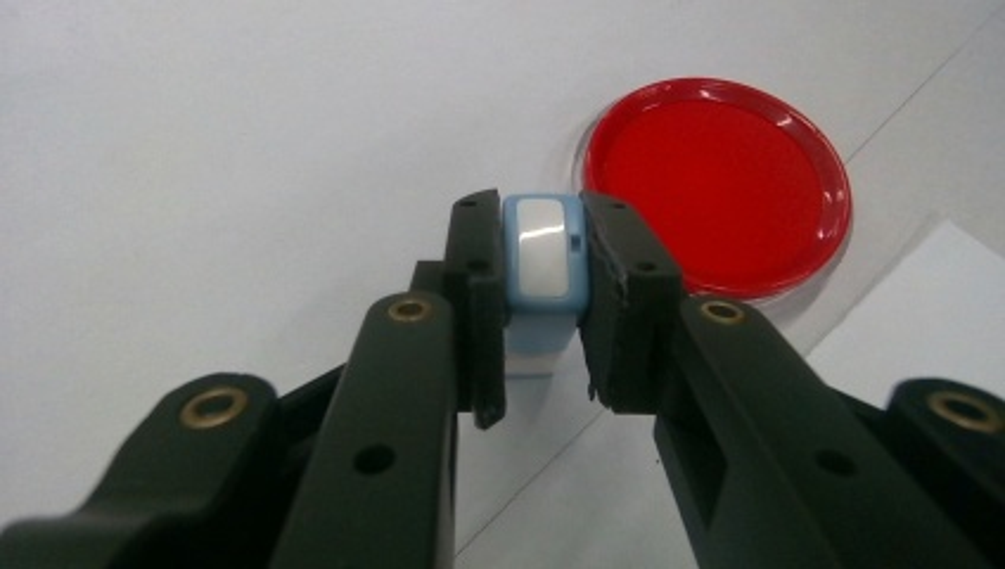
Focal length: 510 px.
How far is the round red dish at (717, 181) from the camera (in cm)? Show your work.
True size ≈ 7.4 cm
Edge pixels: (636, 91), (817, 272)
Apparent size = √((817 − 636)² + (272 − 91)²) = 256 px
Depth = focal length × true size / apparent size = 510 × 7.4 / 256 = 14.7 cm
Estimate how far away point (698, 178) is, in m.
0.149
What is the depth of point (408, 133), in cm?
17.6
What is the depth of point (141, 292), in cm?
15.0
